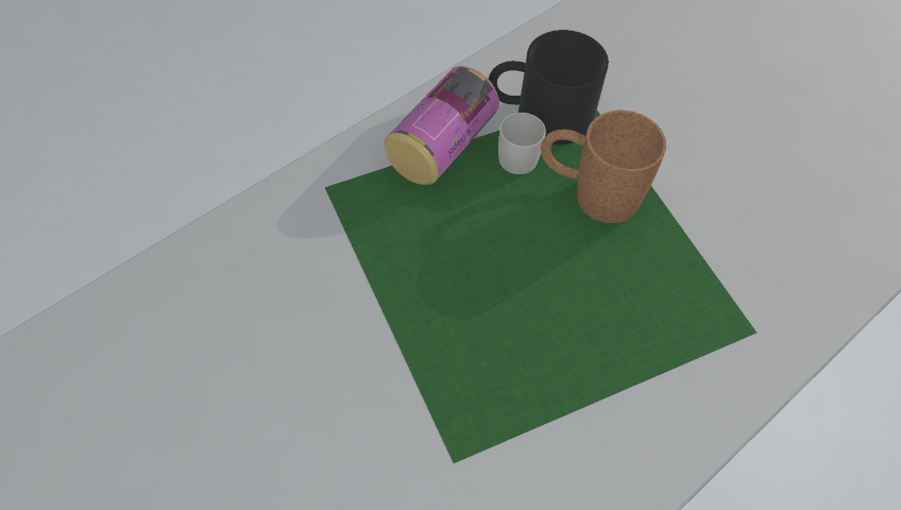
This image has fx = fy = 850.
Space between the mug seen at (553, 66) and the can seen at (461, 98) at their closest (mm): 4
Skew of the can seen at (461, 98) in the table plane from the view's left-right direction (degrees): 56
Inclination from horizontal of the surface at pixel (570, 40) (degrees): 90
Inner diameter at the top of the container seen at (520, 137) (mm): 44
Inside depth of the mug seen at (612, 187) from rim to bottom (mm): 86
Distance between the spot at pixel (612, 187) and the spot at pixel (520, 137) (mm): 140
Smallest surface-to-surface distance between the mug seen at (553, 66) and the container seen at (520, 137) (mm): 12
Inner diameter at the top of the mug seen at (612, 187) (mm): 70
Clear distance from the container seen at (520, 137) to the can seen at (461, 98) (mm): 20
